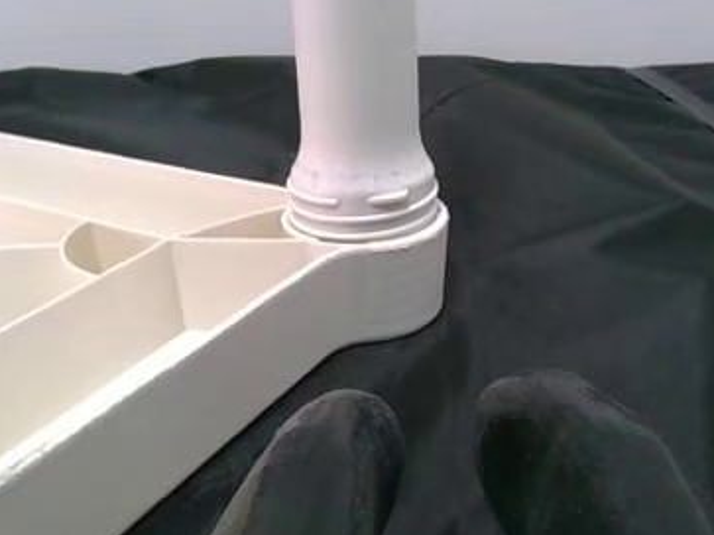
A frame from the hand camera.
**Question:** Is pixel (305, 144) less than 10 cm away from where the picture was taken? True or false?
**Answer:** False

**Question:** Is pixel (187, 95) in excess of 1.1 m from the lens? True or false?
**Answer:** False

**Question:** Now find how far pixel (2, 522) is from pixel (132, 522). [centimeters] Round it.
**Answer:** About 4 cm apart.

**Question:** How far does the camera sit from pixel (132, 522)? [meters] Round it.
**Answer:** Roughly 0.17 m.

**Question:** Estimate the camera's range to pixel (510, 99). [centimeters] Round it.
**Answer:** It's 43 cm away.

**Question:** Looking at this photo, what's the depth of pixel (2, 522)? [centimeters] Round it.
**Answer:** About 13 cm.

